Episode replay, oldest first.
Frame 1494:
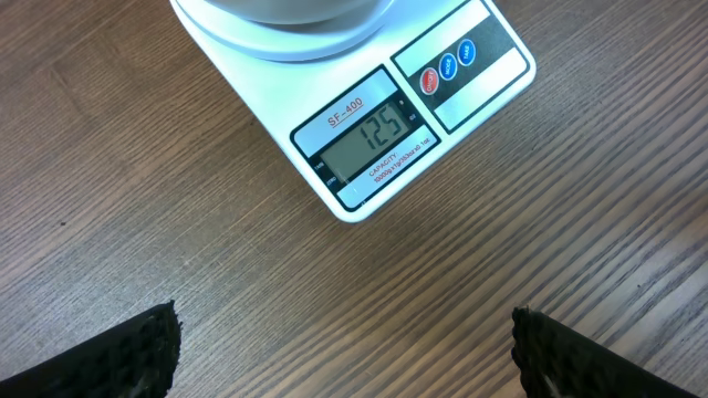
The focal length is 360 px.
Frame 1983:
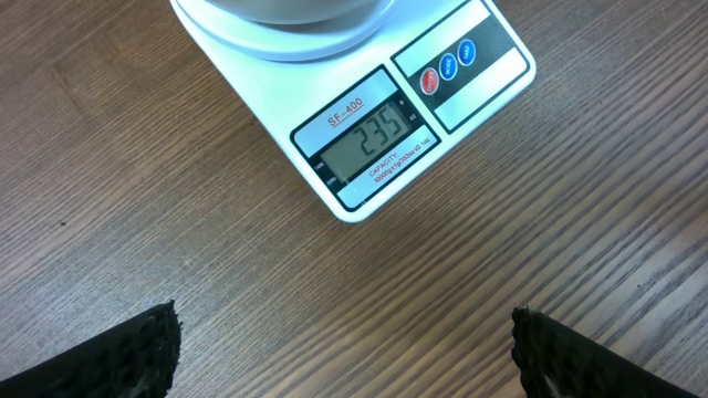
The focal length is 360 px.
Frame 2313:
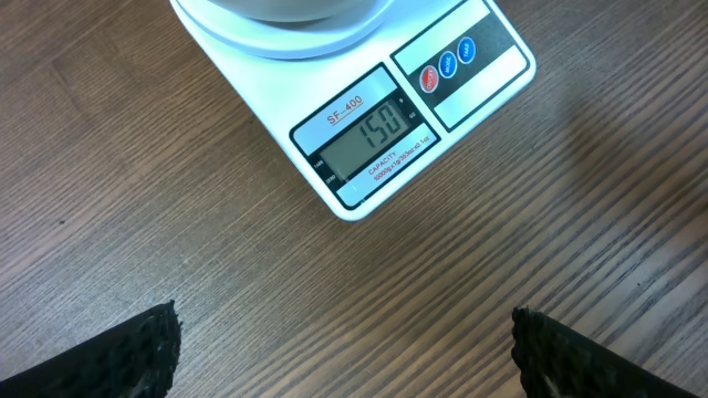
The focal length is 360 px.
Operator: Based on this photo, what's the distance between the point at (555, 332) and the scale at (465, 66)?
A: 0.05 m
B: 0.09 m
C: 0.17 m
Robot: C
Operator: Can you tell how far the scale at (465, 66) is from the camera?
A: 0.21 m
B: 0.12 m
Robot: A
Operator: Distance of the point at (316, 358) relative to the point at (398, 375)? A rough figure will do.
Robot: 0.05 m
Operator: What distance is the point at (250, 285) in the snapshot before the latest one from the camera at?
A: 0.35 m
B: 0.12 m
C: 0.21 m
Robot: C
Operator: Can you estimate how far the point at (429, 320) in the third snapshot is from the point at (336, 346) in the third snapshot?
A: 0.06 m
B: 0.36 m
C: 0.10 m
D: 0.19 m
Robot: A
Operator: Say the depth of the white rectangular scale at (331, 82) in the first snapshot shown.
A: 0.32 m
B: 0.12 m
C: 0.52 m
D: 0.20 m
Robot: D
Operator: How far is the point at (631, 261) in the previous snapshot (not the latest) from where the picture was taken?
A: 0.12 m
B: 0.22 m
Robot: B
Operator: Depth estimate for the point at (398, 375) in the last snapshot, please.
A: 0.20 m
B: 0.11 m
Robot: A
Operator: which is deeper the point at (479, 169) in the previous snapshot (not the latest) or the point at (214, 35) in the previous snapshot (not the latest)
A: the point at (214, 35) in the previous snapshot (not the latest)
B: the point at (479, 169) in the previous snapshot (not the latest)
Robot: B
